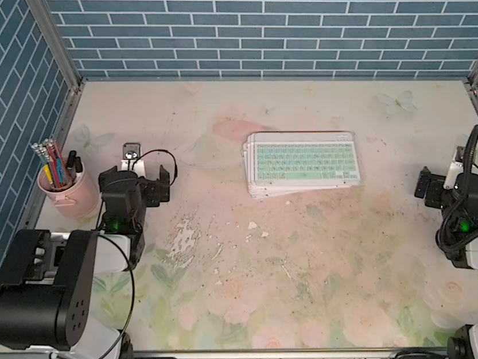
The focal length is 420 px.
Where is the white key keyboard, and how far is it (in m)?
(256, 192), 0.986 m
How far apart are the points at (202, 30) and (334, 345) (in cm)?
80.5
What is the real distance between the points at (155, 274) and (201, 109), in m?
0.45
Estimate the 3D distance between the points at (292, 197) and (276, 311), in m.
0.26
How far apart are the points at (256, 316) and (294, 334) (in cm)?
7.9
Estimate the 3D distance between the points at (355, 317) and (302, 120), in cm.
50.8
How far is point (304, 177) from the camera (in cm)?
99.2
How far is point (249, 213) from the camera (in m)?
0.97
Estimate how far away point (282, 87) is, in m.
1.23
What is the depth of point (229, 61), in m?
1.23
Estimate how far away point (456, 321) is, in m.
0.82
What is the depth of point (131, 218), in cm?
73.0
